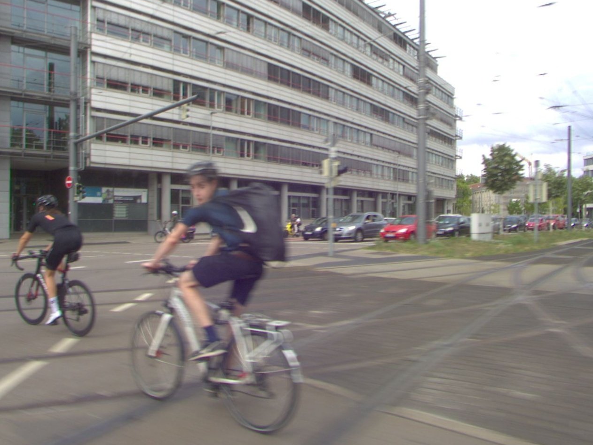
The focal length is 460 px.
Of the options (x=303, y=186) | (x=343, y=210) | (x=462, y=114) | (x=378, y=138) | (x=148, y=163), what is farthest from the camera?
(x=462, y=114)

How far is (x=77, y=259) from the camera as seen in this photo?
18.2 ft

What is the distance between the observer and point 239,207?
10.8 feet

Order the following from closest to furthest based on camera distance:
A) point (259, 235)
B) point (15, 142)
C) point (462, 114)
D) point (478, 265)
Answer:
point (259, 235), point (478, 265), point (15, 142), point (462, 114)

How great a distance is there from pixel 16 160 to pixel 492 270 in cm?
2617

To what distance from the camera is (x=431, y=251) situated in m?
19.9

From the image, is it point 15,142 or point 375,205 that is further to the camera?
point 375,205

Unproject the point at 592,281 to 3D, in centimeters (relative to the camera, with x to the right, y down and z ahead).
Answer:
(732, 139, 1163)

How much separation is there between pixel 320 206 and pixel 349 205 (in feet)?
20.2

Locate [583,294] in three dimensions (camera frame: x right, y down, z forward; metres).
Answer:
(5.88, 1.41, 9.65)

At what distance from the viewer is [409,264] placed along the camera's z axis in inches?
595

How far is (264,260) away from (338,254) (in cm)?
1403

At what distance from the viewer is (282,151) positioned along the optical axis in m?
39.9

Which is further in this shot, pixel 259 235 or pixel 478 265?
pixel 478 265

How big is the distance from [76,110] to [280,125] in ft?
59.3

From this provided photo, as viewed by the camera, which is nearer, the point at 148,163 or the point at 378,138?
the point at 148,163

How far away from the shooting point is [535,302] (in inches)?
340

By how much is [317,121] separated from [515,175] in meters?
20.3

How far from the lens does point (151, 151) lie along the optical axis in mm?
30421

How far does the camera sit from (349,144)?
1894 inches

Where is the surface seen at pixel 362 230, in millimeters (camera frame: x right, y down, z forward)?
(3667, 403, 25647)

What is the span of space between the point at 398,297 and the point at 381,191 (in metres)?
46.5

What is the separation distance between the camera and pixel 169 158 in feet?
103
